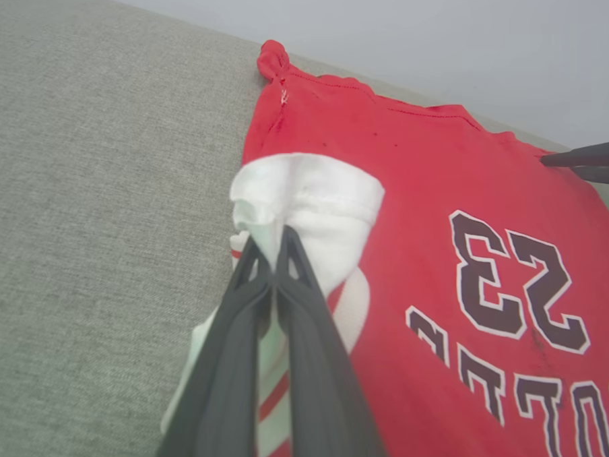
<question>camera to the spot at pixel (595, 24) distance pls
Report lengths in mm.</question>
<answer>481 mm</answer>
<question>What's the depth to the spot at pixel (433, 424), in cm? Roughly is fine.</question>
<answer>15 cm</answer>
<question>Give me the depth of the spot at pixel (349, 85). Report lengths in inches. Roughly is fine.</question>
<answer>12 in</answer>
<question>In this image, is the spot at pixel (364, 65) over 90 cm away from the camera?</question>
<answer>Nope</answer>
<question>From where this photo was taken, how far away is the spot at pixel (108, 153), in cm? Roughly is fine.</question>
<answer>18 cm</answer>
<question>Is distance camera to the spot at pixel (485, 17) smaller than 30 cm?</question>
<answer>Nope</answer>
